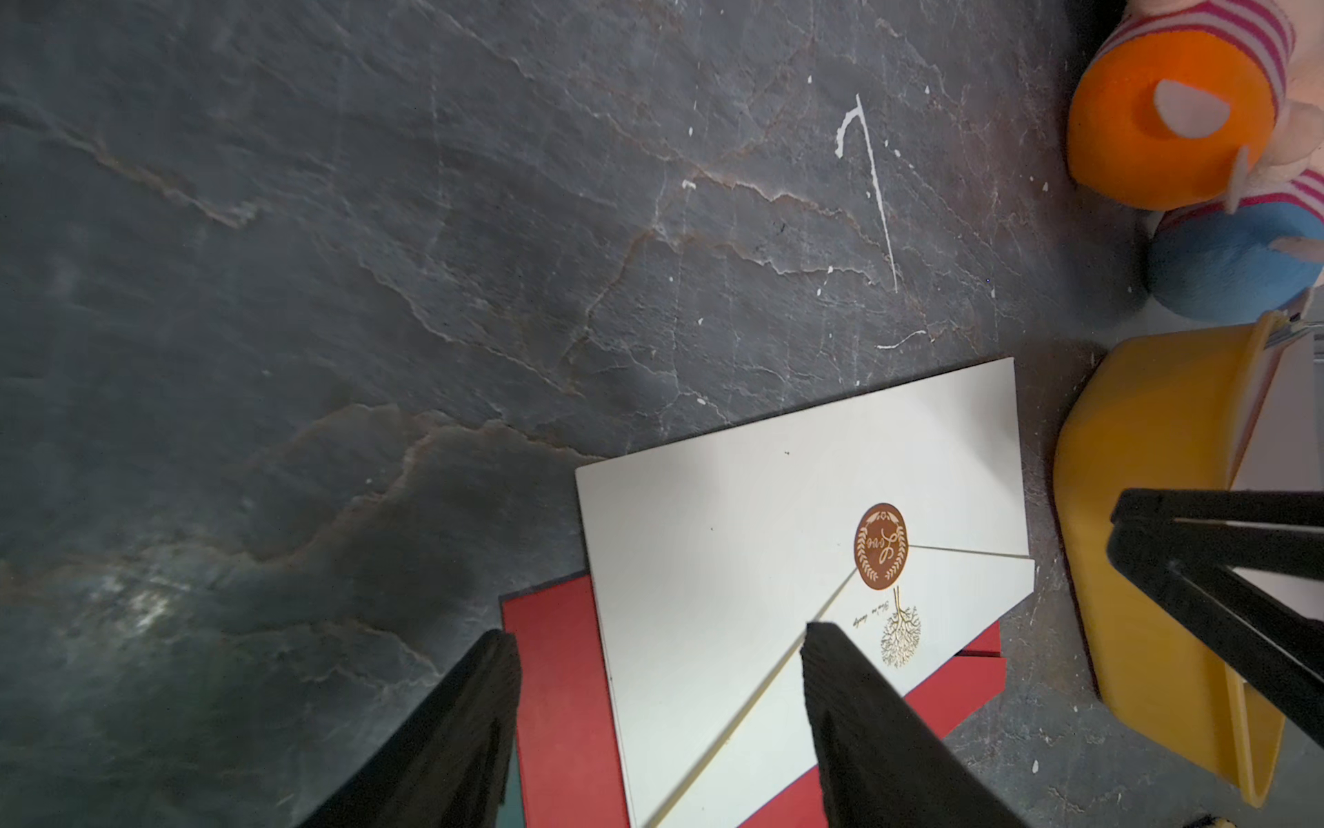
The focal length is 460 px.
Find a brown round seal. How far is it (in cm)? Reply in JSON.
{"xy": [880, 536], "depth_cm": 18.3}
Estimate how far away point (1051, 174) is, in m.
0.253
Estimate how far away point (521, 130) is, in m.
0.112
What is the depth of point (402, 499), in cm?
10.1
